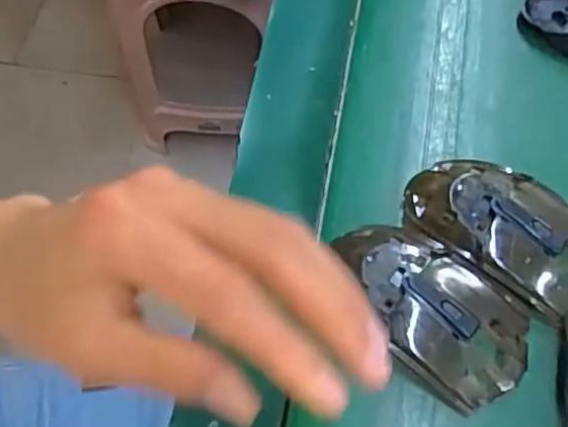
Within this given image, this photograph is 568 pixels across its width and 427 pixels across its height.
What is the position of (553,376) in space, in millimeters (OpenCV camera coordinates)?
(130, 79, 304)

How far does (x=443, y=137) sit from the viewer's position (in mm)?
365

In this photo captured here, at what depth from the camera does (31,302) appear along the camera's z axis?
0.743 ft

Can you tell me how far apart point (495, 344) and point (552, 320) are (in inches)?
1.34

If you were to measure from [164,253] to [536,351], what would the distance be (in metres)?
0.201

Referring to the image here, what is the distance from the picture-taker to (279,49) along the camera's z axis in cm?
39.5

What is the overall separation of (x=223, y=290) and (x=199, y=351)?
23 mm

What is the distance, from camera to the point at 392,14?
0.416 meters

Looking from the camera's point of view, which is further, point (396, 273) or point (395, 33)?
point (395, 33)

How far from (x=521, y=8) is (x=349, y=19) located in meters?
0.109

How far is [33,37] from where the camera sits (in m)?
1.425

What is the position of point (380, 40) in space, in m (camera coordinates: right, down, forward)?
(0.062, -0.111, 0.407)

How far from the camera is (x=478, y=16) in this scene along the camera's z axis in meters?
0.401

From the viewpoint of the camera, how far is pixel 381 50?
0.403 metres

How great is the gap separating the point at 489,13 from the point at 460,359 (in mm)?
229

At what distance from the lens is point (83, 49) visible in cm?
139.9

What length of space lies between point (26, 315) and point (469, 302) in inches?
7.62

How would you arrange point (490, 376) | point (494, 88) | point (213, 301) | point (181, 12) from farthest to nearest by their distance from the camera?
point (181, 12), point (494, 88), point (490, 376), point (213, 301)

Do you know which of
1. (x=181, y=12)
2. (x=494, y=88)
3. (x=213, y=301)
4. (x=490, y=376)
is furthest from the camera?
(x=181, y=12)

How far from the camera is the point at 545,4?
0.395 metres

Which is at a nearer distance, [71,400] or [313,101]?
[313,101]

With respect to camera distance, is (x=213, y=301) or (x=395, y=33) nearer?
(x=213, y=301)

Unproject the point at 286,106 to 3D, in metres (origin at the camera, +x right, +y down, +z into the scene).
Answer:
(0.001, -0.063, 0.380)
